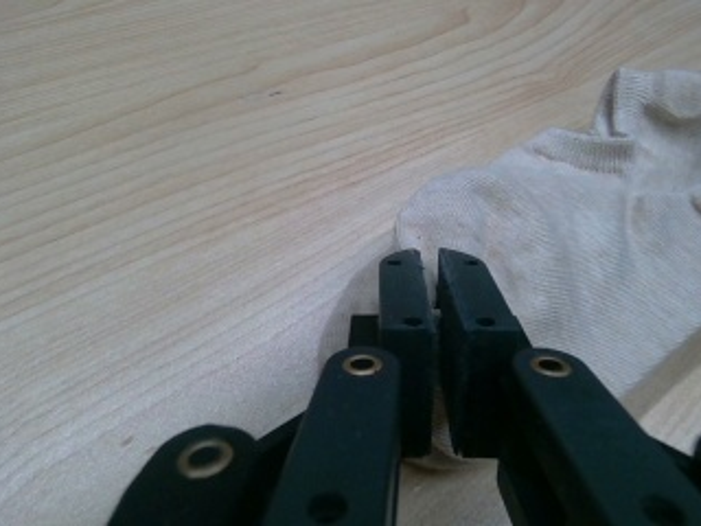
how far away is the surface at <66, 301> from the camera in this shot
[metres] About 0.139 metres
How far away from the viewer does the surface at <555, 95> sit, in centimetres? About 22.4 centimetres
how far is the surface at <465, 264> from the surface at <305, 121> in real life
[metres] About 0.125 metres
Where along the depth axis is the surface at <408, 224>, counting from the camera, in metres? About 0.117 metres
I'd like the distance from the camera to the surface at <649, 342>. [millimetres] About 126 millimetres
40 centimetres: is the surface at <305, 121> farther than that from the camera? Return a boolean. False
